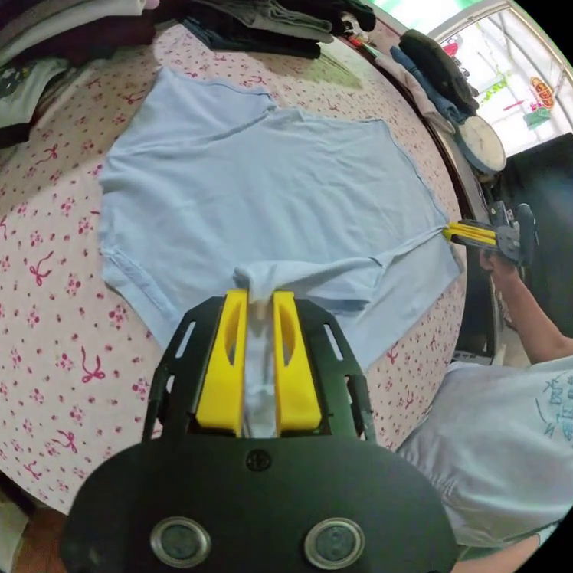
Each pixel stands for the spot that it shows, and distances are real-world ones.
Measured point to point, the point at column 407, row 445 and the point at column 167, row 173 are 0.527 m apart.
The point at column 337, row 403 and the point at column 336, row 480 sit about 0.027 m from each other.
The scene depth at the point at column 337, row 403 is 0.065 m.
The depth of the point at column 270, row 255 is 0.206 m.
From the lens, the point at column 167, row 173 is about 0.169 m away.
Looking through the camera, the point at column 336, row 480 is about 0.040 m away.
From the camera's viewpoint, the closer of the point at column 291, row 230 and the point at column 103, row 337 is the point at column 103, row 337.
